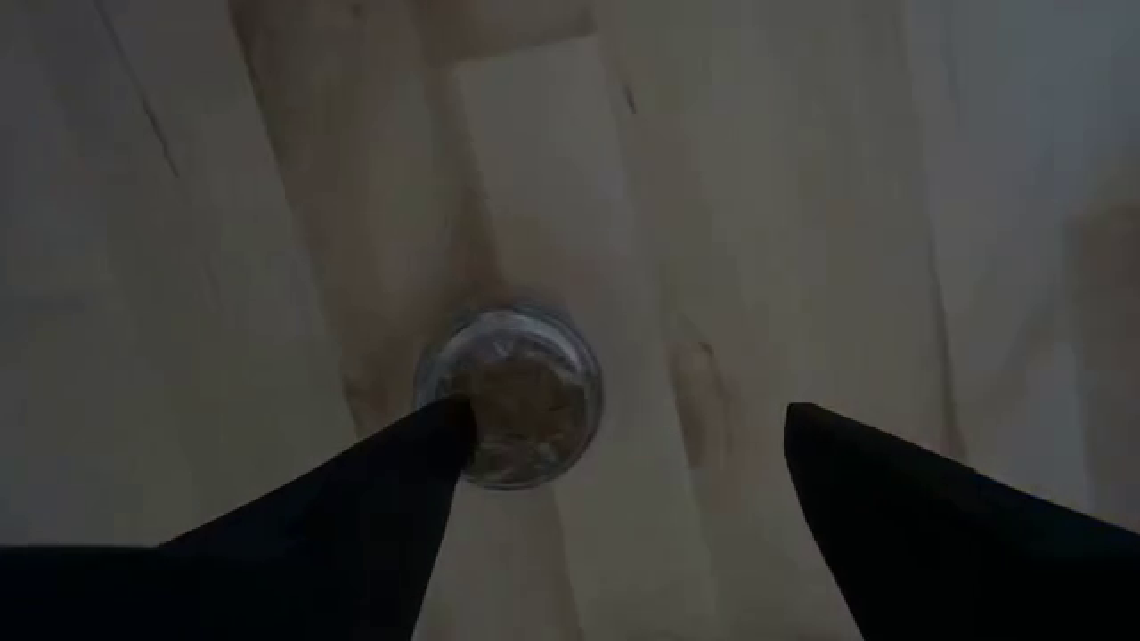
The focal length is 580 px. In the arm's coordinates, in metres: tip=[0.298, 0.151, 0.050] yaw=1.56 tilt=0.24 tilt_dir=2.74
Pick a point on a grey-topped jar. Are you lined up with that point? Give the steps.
Grey-topped jar: pixel (512, 396)
Going straight down, the gripper lands at: (589, 358)
Gap right in the picture ≈ -0.022 m
Gap up in the picture ≈ 0.004 m
Picture right, in the arm's axes = (cos(yaw), sin(yaw)) = (cos(1.56), sin(1.56)) = (0.011, 1.000)
Picture up, in the arm's axes = (-sin(yaw), cos(yaw)) = (-1.000, 0.011)
Move = gap right · picture right + gap up · picture up = -0.022 · (0.011, 1.000) + 0.004 · (-1.000, 0.011) = (-0.004, -0.022) m
Target = tip + move = (0.298, 0.151) + (-0.004, -0.022) = (0.294, 0.129) m
Length of the move = √((-0.004)² + (-0.022)²) = 0.022 m
Lined up (within 0.02 m)? 0.022 ≥ 0.02, so no
